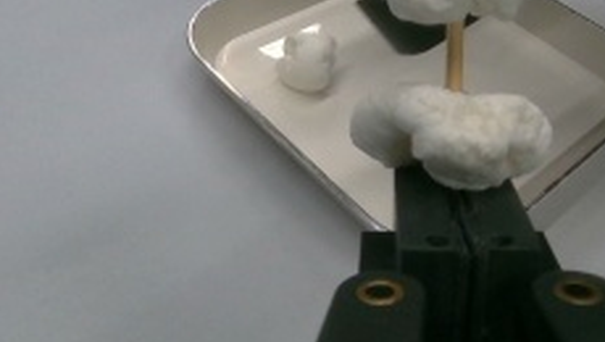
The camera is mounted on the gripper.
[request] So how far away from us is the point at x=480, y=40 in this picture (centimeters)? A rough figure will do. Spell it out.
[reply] Twenty-five centimetres
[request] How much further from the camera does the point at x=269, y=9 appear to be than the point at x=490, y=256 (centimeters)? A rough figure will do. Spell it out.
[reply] Eighteen centimetres
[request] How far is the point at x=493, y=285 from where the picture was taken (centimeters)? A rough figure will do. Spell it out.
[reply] Seven centimetres
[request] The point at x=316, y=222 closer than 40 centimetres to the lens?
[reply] Yes
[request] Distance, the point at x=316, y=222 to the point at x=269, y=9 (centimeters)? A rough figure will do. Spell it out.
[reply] Eleven centimetres
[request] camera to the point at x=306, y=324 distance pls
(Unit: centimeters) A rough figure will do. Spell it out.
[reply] Seventeen centimetres
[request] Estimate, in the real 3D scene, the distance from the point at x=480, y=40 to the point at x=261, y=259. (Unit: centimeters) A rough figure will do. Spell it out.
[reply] Fifteen centimetres
